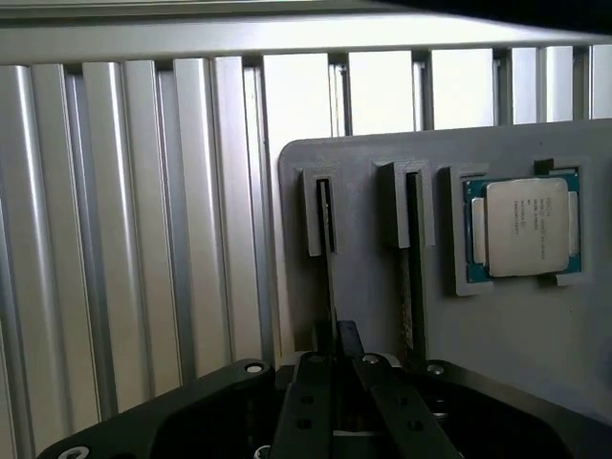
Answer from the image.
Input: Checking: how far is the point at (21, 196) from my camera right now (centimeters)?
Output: 17.1 centimeters
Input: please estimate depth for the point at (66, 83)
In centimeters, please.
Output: 17.0 centimeters
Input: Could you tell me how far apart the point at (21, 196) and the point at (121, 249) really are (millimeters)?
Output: 51 millimeters
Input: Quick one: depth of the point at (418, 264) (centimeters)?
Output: 15.0 centimeters
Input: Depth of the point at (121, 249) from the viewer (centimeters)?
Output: 17.5 centimeters
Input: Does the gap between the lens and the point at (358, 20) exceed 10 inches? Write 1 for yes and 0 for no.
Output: 0
